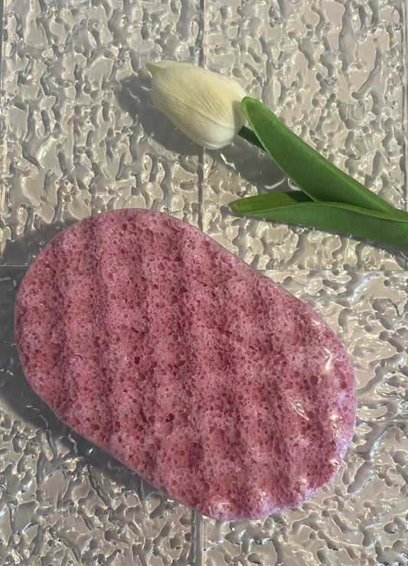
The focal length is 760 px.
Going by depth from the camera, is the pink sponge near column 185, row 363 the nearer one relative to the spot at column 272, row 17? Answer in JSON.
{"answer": true}
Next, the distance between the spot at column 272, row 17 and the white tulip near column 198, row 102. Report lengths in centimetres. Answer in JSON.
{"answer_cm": 6.7}
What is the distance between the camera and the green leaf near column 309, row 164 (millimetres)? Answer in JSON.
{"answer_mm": 294}
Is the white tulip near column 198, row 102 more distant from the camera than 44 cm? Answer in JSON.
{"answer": false}
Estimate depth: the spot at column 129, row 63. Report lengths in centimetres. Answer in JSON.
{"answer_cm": 33.2}
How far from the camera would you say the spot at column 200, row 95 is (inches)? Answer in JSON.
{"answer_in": 11.7}
